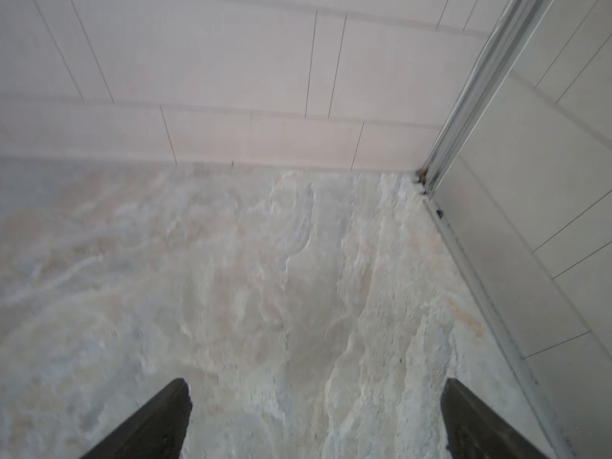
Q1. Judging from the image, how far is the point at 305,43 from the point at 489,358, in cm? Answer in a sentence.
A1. The direct distance between the point at 305,43 and the point at 489,358 works out to 41.6 cm.

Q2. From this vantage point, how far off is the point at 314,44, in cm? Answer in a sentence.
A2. From where the picture was taken, the point at 314,44 is about 34.3 cm away.

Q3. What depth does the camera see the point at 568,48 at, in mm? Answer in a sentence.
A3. Relative to the camera, the point at 568,48 sits at a depth of 273 mm.

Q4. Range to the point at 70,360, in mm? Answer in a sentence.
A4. The point at 70,360 has a depth from the camera of 226 mm.

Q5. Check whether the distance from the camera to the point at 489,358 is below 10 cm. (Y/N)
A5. N.

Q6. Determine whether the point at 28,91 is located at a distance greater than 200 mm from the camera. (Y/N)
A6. Y.

